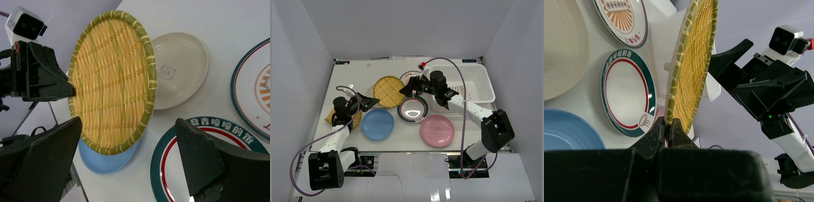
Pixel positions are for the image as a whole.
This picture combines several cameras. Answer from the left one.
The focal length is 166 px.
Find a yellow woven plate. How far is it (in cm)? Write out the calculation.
Position in the image: (111, 80)
Edge pixels: (111, 11), (114, 154)
Size in pixels = √((114 − 111)² + (154 − 11)²) = 143 px
Actual size ≈ 16.0 cm
Distance from the camera = focal length × actual size / size in pixels = 166 × 16.0 / 143 = 18.6 cm
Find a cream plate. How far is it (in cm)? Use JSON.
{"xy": [181, 69], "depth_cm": 37.8}
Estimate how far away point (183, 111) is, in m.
0.346
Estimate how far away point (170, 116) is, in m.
0.357
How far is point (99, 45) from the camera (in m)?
0.213
